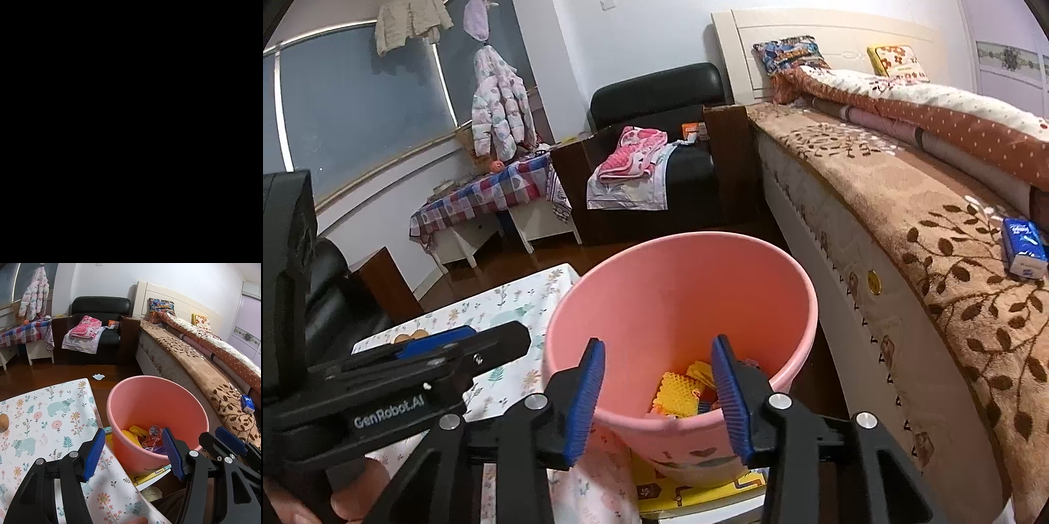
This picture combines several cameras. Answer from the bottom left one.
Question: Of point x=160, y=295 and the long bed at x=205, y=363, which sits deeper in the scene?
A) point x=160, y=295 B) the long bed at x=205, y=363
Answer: A

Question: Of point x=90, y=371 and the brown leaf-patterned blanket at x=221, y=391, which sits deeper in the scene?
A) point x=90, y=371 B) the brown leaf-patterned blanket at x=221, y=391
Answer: A

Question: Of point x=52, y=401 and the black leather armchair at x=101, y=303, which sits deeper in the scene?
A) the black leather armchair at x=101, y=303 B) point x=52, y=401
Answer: A

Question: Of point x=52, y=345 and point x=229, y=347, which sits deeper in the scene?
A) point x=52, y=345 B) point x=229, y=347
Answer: A

